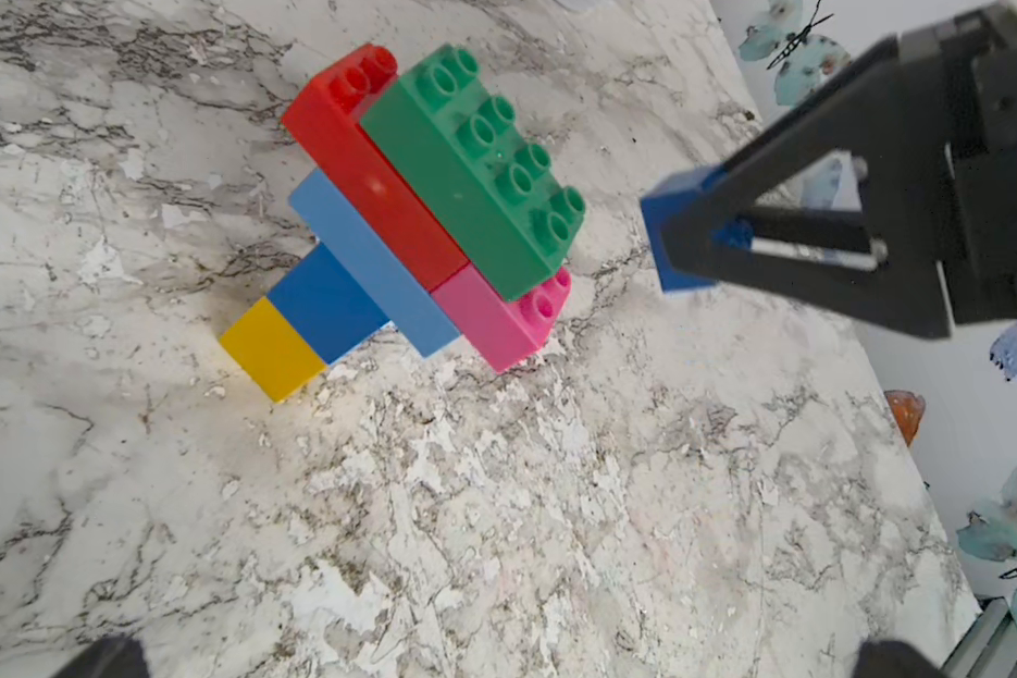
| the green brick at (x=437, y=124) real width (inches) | 1.3 |
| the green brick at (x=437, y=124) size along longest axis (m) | 0.063 |
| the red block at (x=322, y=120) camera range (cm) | 19.9 |
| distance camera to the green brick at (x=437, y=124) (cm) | 18.9 |
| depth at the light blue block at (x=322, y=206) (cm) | 21.5 |
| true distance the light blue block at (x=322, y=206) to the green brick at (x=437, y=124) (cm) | 4.8 |
